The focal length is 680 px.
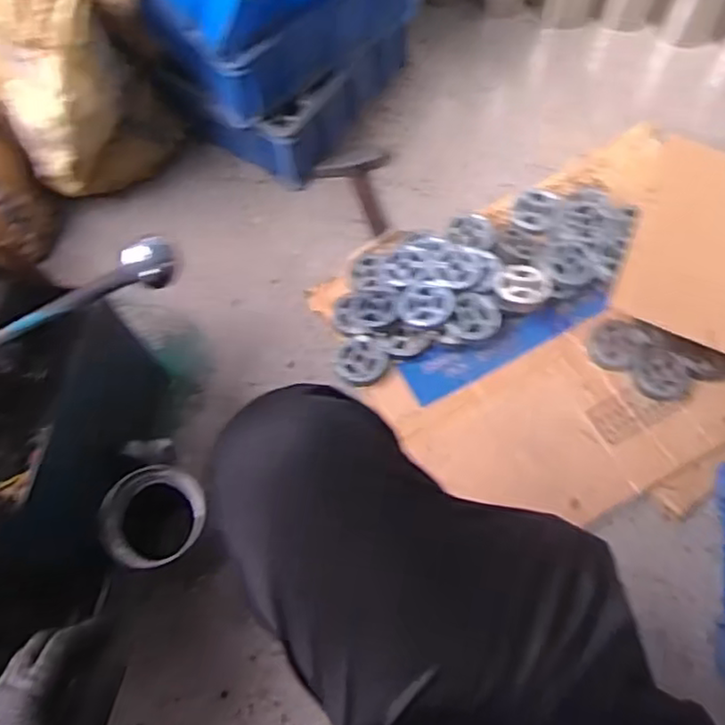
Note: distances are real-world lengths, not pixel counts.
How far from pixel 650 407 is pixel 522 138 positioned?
0.577 meters

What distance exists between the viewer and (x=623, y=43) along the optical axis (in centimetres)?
135.9

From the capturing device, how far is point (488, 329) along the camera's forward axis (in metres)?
1.022

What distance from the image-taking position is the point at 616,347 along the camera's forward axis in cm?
102.7

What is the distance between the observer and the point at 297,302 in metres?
1.144

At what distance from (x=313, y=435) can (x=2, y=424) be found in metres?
0.442

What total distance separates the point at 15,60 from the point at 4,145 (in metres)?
0.240

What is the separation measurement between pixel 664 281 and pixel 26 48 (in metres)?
0.964

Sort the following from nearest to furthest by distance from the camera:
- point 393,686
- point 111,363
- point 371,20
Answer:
point 393,686, point 111,363, point 371,20

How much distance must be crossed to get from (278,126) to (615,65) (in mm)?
754

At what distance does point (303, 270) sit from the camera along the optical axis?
3.840 feet

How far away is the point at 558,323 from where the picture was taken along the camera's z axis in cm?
107.5

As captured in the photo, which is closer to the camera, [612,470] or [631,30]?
[612,470]

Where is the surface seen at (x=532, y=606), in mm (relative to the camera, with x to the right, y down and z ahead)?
(124, 179, 495)

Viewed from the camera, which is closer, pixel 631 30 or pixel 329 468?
pixel 329 468

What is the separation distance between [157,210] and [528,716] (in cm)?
102.6

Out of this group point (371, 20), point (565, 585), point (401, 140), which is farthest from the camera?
point (401, 140)

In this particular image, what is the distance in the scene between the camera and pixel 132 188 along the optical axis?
1.230m

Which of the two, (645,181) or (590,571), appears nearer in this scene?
(590,571)

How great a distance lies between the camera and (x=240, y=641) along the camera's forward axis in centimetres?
91.8

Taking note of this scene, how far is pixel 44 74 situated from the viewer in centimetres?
88.7

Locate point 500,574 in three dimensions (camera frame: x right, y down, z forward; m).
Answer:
(0.101, 0.154, 0.492)

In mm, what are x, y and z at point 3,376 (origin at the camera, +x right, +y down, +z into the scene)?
(-389, 15, 733)
